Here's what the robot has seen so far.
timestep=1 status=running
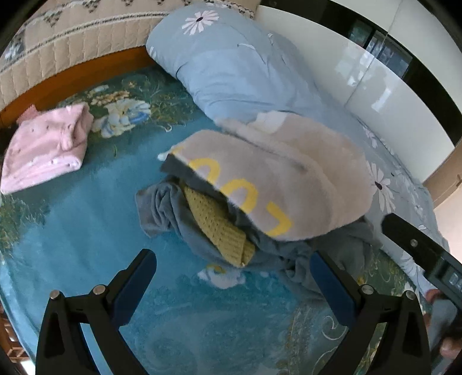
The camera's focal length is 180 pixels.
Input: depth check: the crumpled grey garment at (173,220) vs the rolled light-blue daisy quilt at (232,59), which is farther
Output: The rolled light-blue daisy quilt
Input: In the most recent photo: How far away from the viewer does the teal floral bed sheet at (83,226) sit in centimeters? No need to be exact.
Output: 25 cm
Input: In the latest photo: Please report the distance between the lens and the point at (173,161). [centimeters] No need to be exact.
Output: 29 cm
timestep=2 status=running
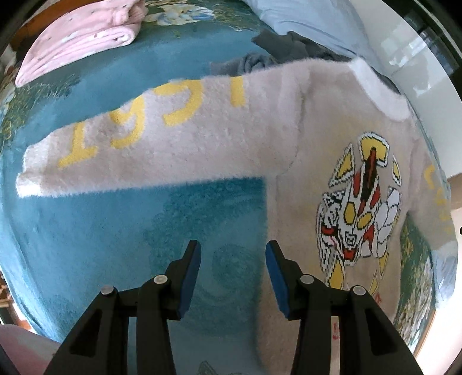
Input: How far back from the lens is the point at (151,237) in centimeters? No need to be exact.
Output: 16 cm
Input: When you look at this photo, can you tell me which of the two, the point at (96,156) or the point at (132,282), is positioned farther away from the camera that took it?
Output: The point at (96,156)
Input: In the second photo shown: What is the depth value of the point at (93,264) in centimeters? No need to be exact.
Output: 13 cm
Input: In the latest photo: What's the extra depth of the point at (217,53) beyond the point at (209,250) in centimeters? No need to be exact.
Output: 9 cm
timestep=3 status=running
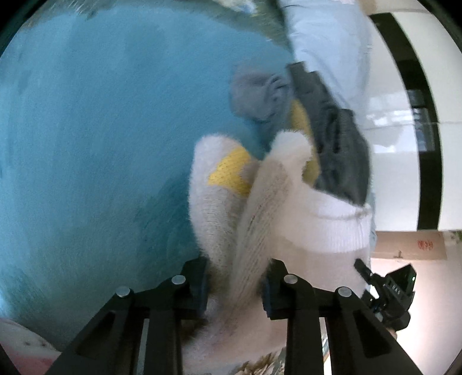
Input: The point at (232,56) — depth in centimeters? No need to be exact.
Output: 28 cm
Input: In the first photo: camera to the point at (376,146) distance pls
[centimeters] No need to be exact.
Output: 66 cm
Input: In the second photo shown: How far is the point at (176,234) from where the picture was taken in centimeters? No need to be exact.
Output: 16 cm
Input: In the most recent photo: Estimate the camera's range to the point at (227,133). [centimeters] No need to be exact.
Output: 26 cm
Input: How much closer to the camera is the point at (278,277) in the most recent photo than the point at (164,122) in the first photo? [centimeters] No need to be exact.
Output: 36 cm
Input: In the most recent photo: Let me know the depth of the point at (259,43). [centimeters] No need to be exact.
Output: 35 cm
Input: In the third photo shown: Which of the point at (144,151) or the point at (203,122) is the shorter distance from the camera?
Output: The point at (144,151)
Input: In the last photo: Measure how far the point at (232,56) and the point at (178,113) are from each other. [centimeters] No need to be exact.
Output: 19 cm
